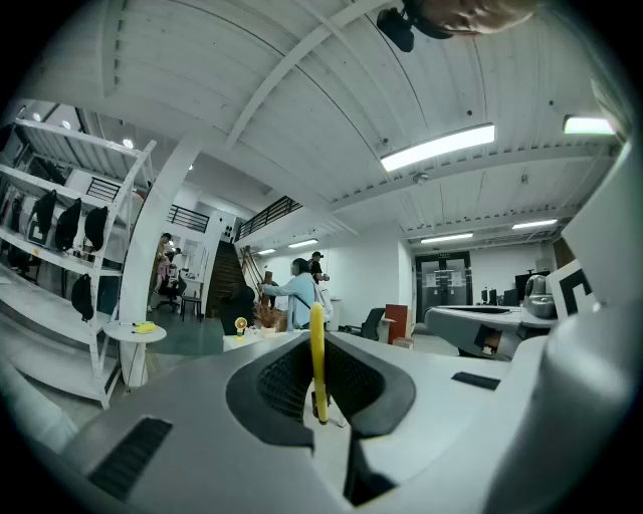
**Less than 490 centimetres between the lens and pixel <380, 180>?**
yes

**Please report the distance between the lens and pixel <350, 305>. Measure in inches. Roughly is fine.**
132 inches

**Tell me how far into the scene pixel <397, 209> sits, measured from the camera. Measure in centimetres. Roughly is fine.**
278 centimetres

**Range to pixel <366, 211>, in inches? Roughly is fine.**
119 inches

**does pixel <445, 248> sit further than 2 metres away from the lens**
yes

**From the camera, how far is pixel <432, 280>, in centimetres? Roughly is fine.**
446 centimetres

